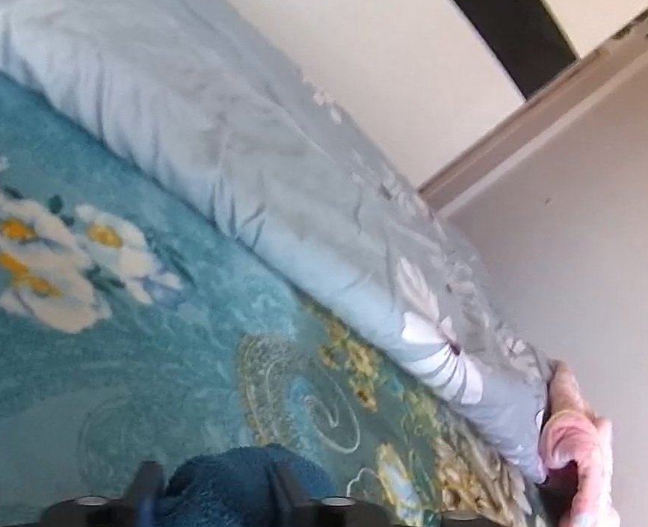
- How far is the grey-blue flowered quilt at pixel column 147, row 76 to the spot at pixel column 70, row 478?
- Around 379 mm.
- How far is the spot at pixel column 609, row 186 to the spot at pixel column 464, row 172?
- Around 1097 mm.
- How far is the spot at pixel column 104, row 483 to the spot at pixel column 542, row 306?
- Around 2818 mm.
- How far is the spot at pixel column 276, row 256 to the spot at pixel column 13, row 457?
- Around 359 mm.
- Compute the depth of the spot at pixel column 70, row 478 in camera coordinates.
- Around 227 mm.
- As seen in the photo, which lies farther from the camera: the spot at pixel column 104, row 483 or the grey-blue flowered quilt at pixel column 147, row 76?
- The grey-blue flowered quilt at pixel column 147, row 76.
